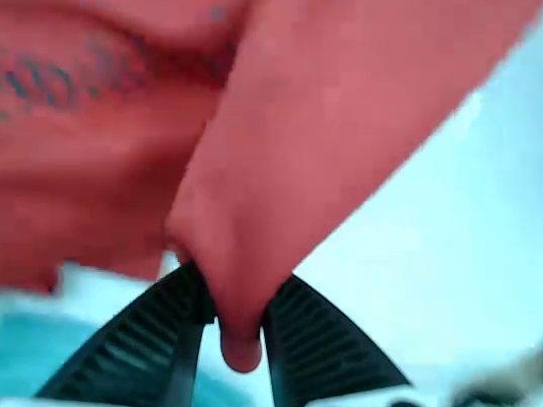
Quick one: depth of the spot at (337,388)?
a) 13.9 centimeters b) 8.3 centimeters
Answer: b) 8.3 centimeters
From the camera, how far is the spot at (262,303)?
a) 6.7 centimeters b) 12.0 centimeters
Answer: b) 12.0 centimeters
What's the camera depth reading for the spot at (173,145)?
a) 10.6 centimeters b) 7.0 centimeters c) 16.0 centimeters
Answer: c) 16.0 centimeters
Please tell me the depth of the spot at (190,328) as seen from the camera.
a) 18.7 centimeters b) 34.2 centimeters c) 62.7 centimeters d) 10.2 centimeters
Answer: d) 10.2 centimeters
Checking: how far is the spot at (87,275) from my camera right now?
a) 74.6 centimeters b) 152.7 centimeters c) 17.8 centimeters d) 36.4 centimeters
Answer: c) 17.8 centimeters
